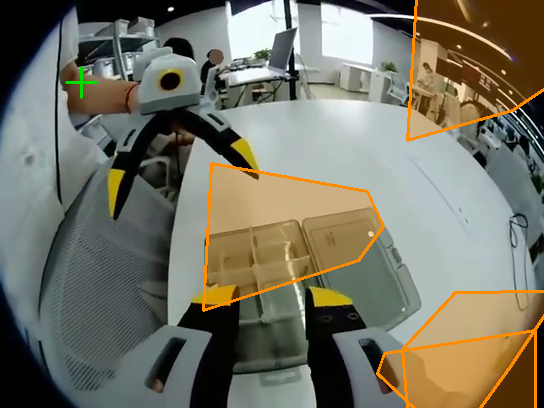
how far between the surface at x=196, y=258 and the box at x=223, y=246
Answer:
5.8 centimeters.
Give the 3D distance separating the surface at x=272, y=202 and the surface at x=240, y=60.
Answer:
350.7 centimeters.
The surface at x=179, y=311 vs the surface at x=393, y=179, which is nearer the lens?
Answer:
The surface at x=179, y=311.
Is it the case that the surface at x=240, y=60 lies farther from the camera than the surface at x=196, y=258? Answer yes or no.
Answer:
Yes.
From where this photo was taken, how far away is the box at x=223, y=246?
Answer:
21.0 centimeters.
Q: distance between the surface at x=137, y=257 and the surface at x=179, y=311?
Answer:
10.3 centimeters.
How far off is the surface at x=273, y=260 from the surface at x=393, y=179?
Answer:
30.0 centimeters.
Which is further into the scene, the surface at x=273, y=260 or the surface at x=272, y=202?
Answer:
The surface at x=272, y=202.
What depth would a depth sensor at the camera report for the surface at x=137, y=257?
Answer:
20.3 centimeters.
